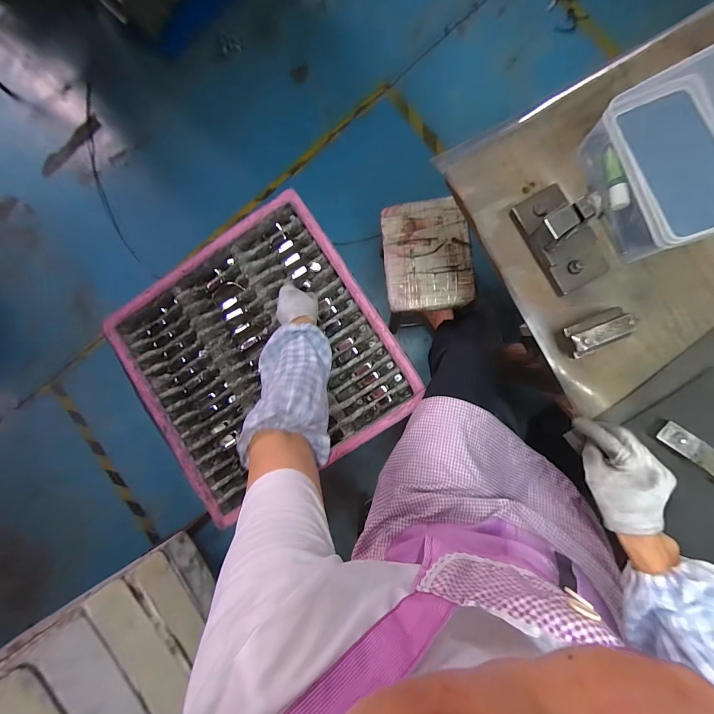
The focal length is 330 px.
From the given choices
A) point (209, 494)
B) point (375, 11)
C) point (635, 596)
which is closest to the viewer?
point (635, 596)

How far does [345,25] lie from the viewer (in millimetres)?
1282

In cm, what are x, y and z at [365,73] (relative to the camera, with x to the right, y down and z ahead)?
(3.5, -115.3, 136.0)

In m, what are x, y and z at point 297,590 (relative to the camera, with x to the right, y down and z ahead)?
(-0.037, 0.147, 0.212)

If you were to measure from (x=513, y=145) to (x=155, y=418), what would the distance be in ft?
2.744

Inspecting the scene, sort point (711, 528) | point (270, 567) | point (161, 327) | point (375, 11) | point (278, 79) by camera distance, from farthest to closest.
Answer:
point (278, 79), point (375, 11), point (161, 327), point (711, 528), point (270, 567)

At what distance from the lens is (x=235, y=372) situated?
30.50 inches

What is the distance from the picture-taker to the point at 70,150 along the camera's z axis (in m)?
1.442

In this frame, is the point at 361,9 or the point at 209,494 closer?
the point at 209,494

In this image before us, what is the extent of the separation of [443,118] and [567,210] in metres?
1.038

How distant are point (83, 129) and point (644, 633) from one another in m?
2.313

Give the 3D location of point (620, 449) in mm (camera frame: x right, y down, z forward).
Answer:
(302, 107, 385)

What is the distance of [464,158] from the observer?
467mm

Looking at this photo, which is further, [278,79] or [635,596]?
[278,79]

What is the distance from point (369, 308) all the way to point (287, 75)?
159.6 cm

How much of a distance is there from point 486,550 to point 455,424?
190mm

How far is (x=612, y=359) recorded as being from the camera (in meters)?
0.442

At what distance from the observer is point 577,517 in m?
0.576

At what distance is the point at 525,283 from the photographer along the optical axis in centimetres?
45.2

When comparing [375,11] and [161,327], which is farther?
[375,11]

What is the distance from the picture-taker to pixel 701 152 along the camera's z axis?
37.8cm

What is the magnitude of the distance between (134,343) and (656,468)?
96.0 cm

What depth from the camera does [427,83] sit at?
125.6cm
